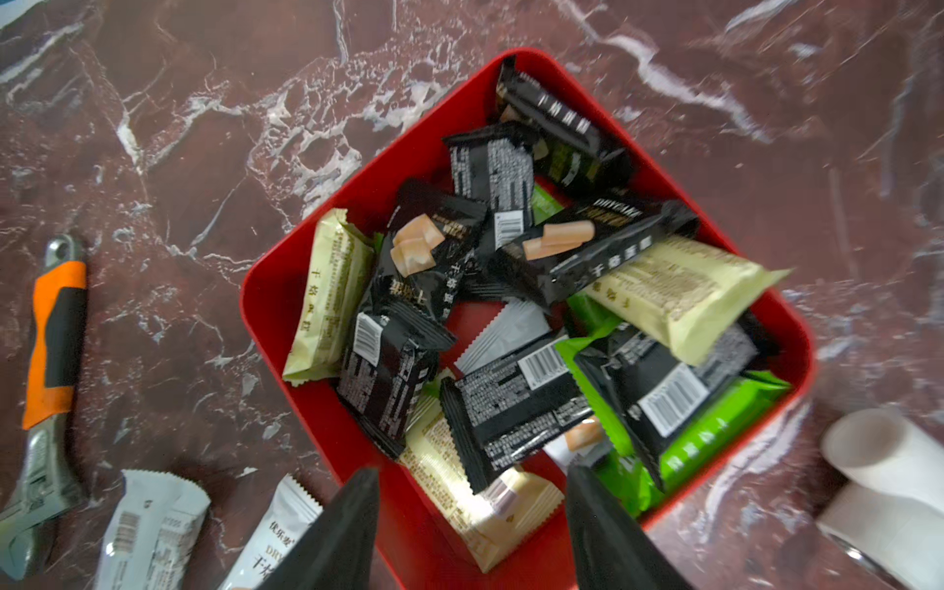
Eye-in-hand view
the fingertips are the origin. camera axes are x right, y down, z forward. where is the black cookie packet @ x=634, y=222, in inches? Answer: [2.7, -3.1, 1.7]
